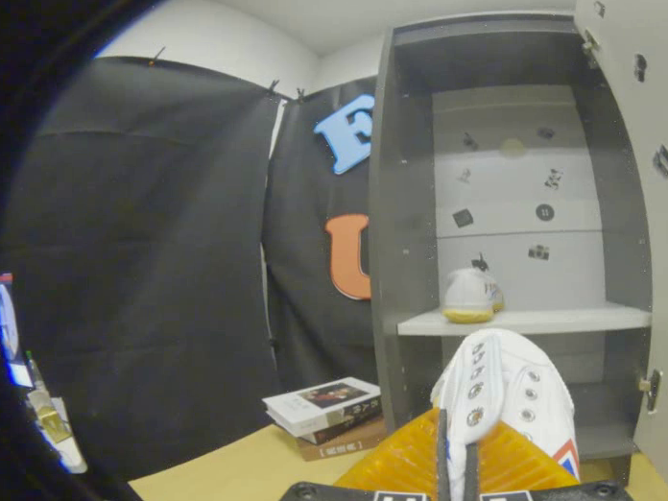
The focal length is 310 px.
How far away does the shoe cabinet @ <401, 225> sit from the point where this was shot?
Approximately 461 mm
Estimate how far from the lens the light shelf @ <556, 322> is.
Approximately 289 mm
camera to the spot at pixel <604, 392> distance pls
Approximately 326 mm
